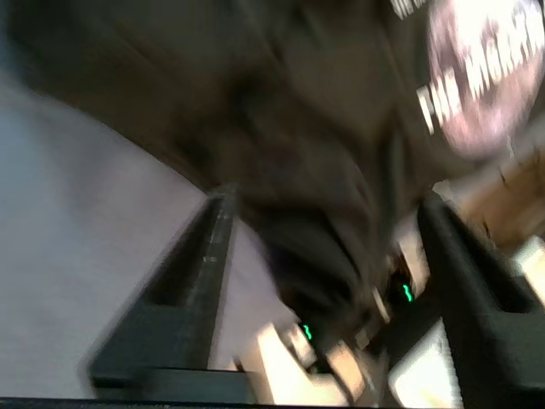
What's the depth to the spot at pixel (69, 231) (cm)? Just the number.
20.3
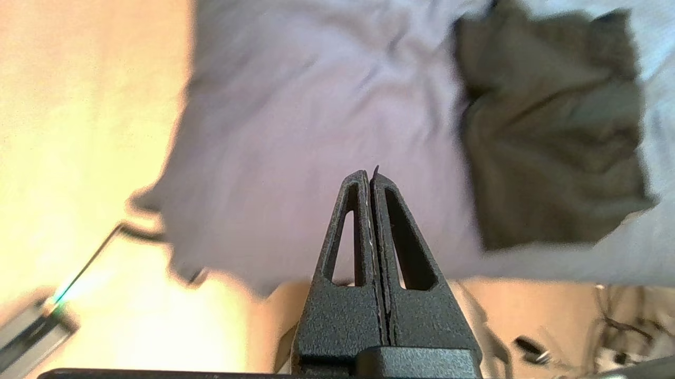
What's the depth to the spot at pixel (275, 203) (cm)? Just the number.
35.8
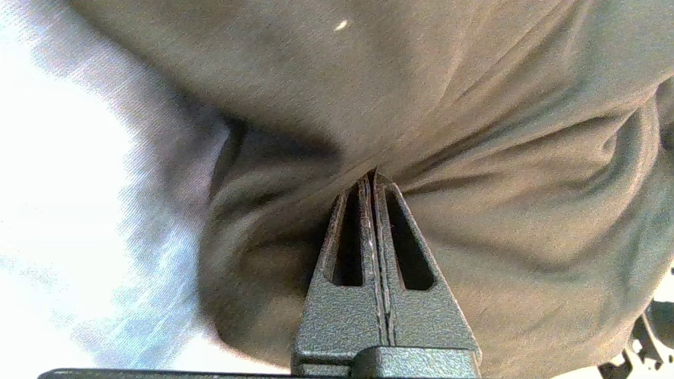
What's the depth to the spot at pixel (664, 308) (cm)? Just the number.
39.0
